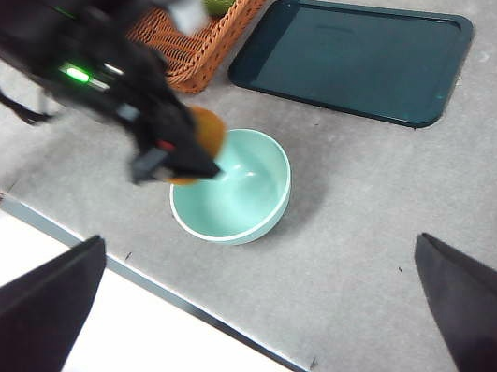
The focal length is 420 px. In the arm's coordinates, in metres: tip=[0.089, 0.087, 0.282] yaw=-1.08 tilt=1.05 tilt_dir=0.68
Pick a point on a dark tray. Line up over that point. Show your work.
Dark tray: pixel (356, 59)
Where the gripper would land: below the picture
Offset right in the picture ~ 0.039 m
Offset up in the picture ~ 0.341 m
Picture right, in the arm's axes = (cos(yaw), sin(yaw)) = (cos(-1.08), sin(-1.08)) = (0.471, -0.882)
Picture up, in the arm's axes = (-sin(yaw), cos(yaw)) = (0.882, 0.471)
Move = offset right * picture right + offset up * picture up = 0.039 * (0.471, -0.882) + 0.341 * (0.882, 0.471) = (0.319, 0.126) m
Target = tip + move = (0.089, 0.087) + (0.319, 0.126) = (0.408, 0.213) m
Length of the move = sqrt(0.319**2 + 0.126**2) = 0.343 m
Lined up to begin with (within 0.02 m)? 0.343 >= 0.02, so no
